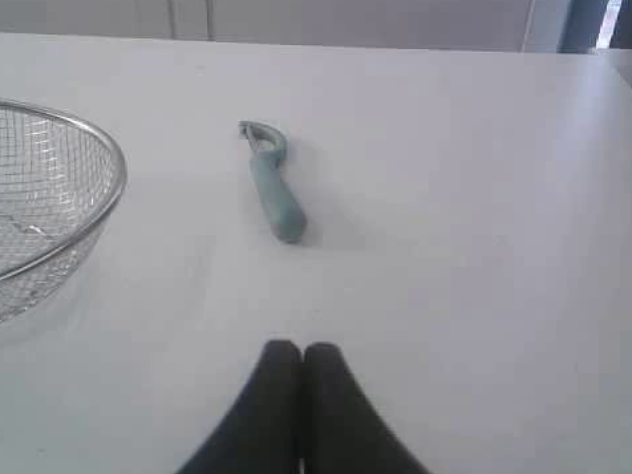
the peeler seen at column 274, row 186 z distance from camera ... 0.449 m.
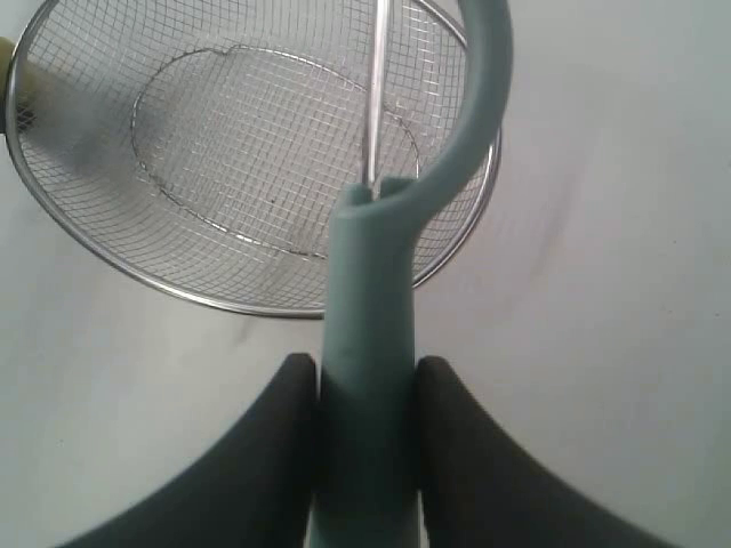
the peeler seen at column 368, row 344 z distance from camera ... 0.113 m.
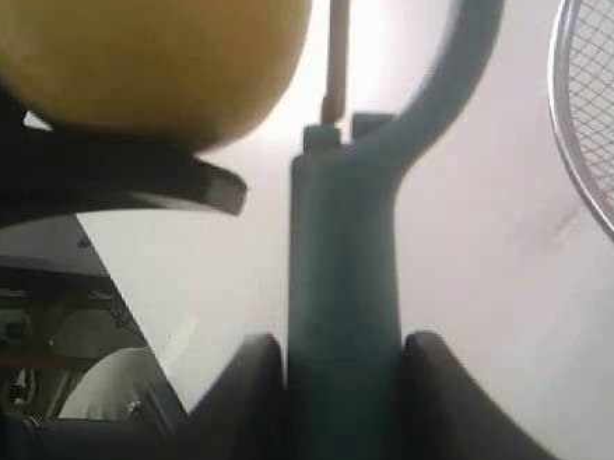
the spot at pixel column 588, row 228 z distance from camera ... 0.292 m.
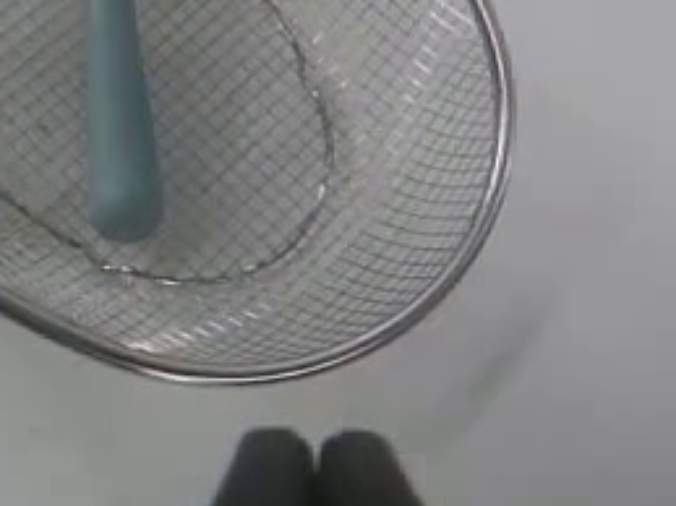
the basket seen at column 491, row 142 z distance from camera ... 0.414 m.
